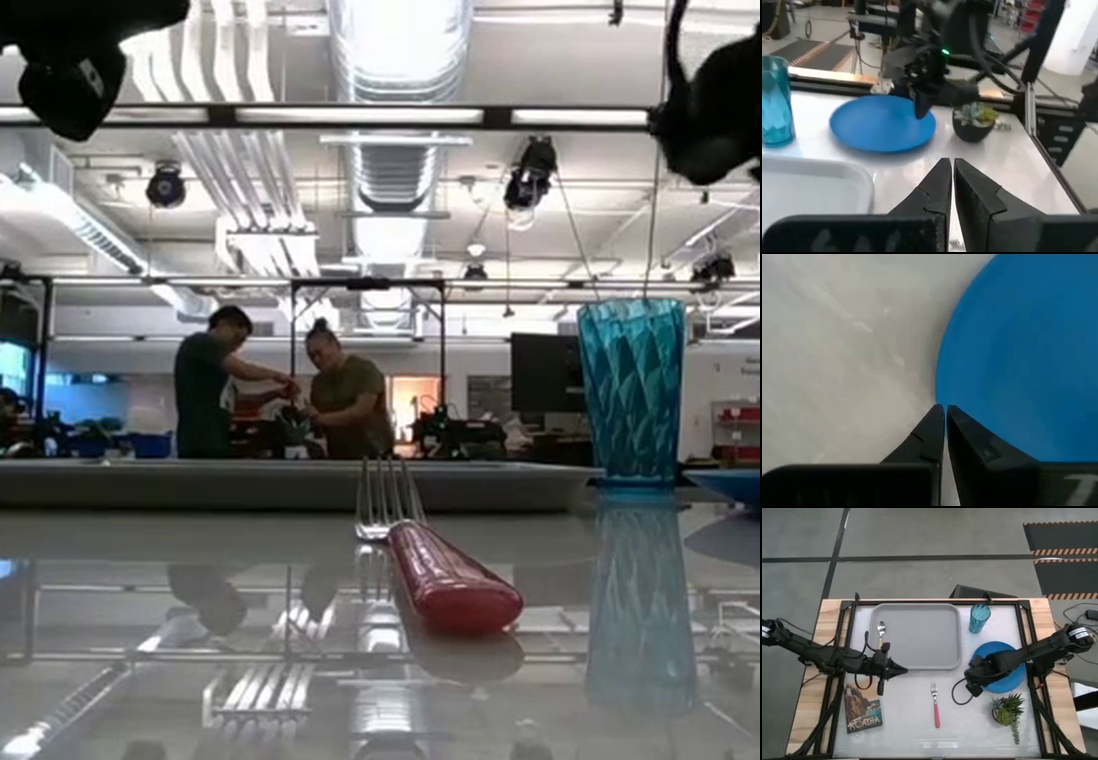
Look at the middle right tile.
[INFO] the plate at (1056,352) L/R: right
[INFO] TCP to the plate at (1056,352) along tool axis (inches): 3.7
